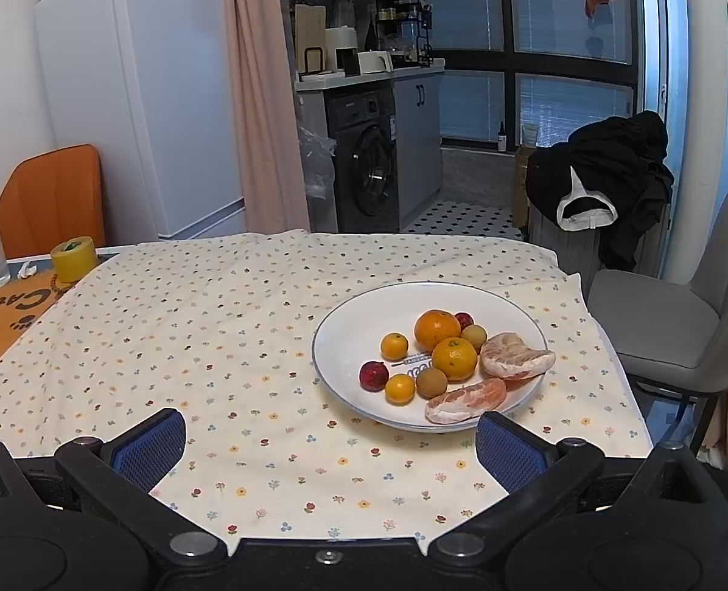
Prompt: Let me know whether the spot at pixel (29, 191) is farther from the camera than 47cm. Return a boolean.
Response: true

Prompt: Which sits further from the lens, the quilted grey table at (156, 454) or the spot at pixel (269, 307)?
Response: no quilted grey table in this image

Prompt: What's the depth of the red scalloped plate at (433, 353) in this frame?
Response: not in this picture

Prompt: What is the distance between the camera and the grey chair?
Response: 103cm

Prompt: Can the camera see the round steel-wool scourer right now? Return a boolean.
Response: false

